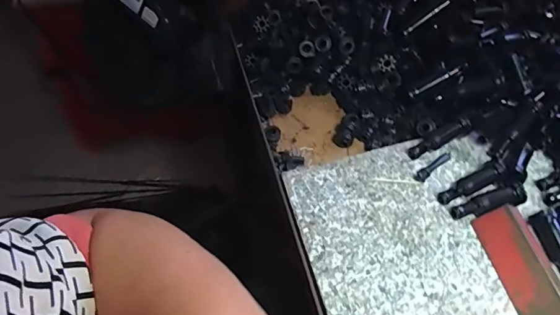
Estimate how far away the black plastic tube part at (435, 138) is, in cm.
42.4
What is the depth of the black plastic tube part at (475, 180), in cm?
39.8
